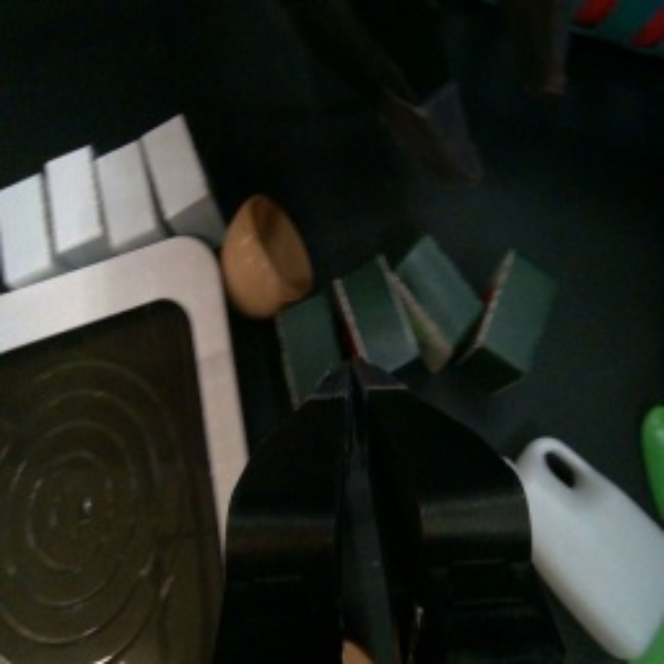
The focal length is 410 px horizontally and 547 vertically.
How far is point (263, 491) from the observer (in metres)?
0.075

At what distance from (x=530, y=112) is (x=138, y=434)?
0.236 metres

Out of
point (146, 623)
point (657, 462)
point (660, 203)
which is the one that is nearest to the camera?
point (146, 623)

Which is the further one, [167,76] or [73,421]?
[167,76]

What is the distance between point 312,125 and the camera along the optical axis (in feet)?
0.753

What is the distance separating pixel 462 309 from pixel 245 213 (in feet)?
0.315

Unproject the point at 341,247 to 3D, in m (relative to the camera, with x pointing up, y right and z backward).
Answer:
(0.034, 0.005, -0.213)

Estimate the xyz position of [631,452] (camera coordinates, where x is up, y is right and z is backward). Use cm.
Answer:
(-4.1, 13.9, -18.6)

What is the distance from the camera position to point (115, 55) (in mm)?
245

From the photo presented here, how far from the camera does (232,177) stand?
0.223m

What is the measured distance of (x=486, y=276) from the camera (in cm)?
20.7

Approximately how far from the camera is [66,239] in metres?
0.177

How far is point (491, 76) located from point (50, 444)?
0.263m

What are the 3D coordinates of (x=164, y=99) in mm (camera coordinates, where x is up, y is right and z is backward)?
(102, -97, -236)

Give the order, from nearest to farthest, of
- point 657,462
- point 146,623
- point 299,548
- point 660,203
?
point 299,548, point 146,623, point 657,462, point 660,203

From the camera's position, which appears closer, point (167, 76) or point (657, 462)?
point (657, 462)

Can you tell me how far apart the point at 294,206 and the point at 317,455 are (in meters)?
0.151

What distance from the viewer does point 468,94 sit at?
0.232 m

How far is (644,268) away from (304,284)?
173mm

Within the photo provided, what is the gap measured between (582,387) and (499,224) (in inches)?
2.87

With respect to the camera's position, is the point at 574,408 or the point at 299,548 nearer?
the point at 299,548

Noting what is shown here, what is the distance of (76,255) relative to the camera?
0.588 ft

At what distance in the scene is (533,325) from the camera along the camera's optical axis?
0.541ft
